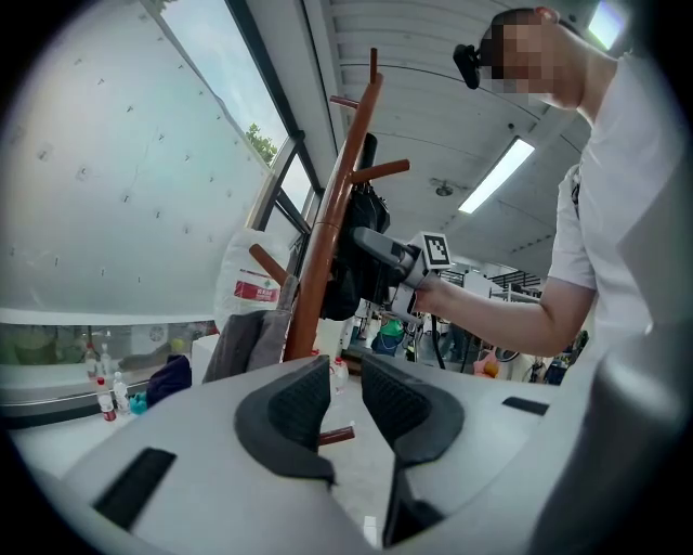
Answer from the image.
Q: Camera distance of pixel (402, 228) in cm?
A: I'd estimate 316.0 cm.
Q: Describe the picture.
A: A fisheye view past two dark gripper jaws shows a person in a white shirt holding another gripper device by a brown wooden coat rack, in a cluttered room with windows and ceiling lights.
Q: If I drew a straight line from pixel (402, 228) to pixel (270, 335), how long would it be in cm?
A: Looks like 341.7 cm.
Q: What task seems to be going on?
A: A person seems to be using a hand-held gripper to handle a black item at a wooden coat rack.
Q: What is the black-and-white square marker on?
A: The device in the person's hand
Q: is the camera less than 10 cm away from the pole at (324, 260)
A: no
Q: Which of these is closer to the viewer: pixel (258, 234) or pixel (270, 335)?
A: Pretty sure it's pixel (270, 335).
